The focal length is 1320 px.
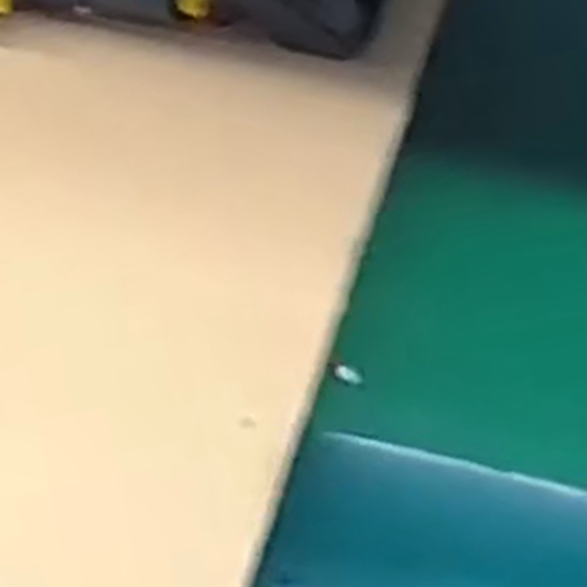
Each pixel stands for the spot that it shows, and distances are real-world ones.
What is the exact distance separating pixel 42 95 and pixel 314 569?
0.195 meters

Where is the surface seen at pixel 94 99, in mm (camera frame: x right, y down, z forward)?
(-73, -71, 479)

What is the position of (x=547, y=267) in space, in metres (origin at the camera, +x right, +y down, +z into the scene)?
(0.114, -0.012, 0.612)

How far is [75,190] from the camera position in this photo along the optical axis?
46.9 cm

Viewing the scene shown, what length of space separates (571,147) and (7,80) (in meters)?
0.273

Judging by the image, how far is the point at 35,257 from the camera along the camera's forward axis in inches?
18.21

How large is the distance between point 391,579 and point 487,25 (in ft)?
0.935

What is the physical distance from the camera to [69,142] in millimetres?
474

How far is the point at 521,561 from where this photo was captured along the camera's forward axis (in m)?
0.448

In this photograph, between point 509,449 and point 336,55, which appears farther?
point 509,449

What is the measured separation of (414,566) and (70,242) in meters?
0.161

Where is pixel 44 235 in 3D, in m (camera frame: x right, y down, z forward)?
(-0.089, -0.020, 0.465)

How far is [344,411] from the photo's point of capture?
564 millimetres

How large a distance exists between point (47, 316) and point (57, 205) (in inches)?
1.61

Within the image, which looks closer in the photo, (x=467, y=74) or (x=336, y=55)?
(x=336, y=55)

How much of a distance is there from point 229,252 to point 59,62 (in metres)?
0.099

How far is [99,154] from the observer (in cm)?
47.3

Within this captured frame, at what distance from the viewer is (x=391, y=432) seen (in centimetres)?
56.8

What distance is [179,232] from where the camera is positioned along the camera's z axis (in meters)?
0.462

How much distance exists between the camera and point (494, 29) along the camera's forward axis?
622 mm

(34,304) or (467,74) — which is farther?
(467,74)
